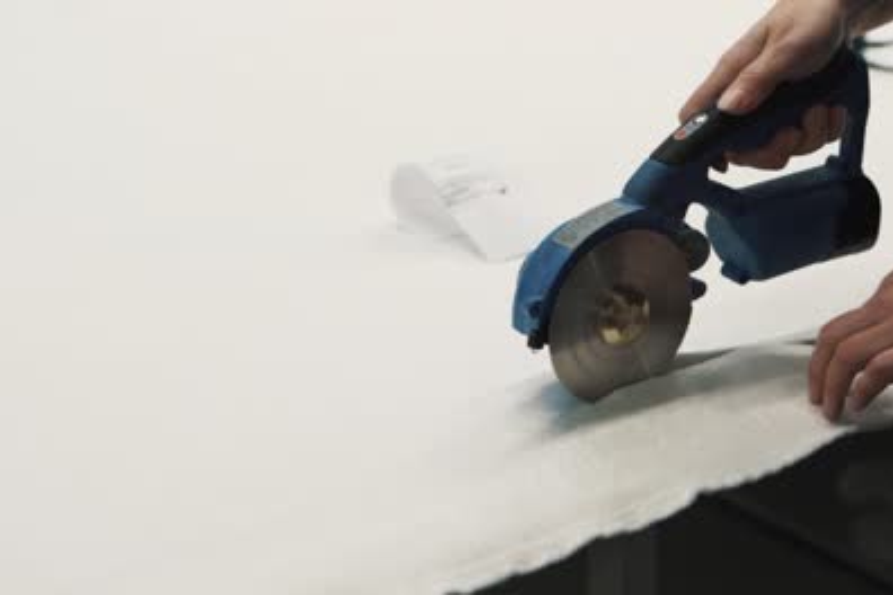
What is the true 3D distance from the blade guard @ (569, 255) to the point at (7, 77)?

3 ft.

What is the true 3D distance from the point at (573, 127) to the black handle grip @ (776, 116)?

2 ft.

Camera distance of the circular cutting blade @ (621, 314)?

5 ft.

Along the viewing direction, how far away is the rotary fabric cutter @ (657, 253)?

5 ft.

Out of the point at (328, 508) and the point at (573, 127), which is closer in?

The point at (328, 508).

Nearer to camera: the point at (7, 77), or the black handle grip?

The black handle grip.

Compute the depth of the blade guard in camera coordinates.

4 ft.

Tell me the distance from the viewpoint to the point at (398, 354).

5 ft.

